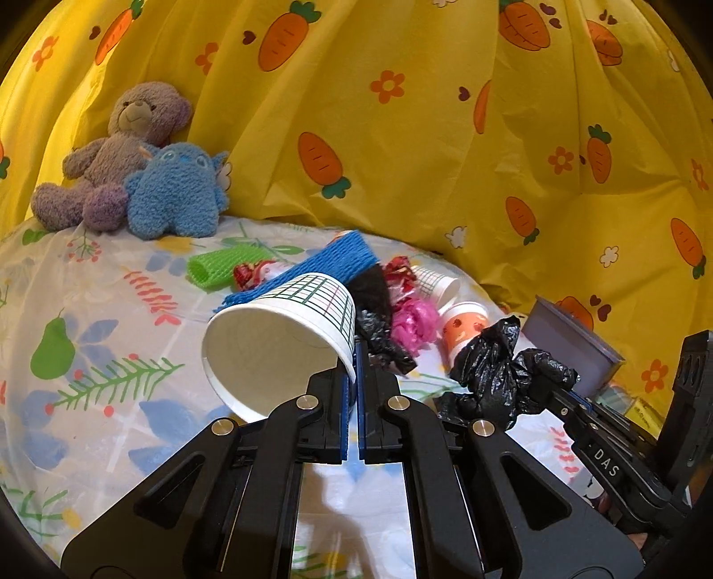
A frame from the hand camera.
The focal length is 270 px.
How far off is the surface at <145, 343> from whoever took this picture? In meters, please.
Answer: 0.191 meters.
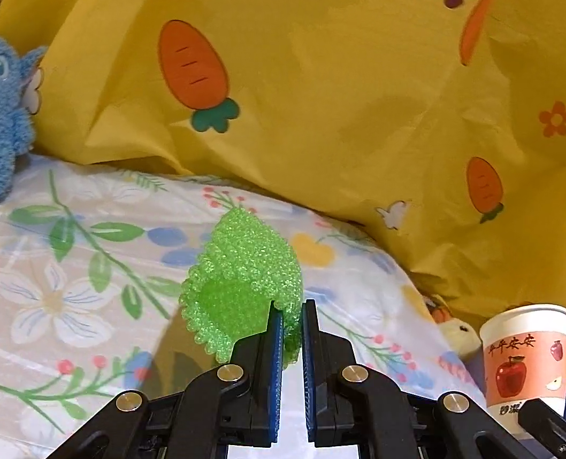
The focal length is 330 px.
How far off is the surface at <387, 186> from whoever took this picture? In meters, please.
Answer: 0.433 meters.
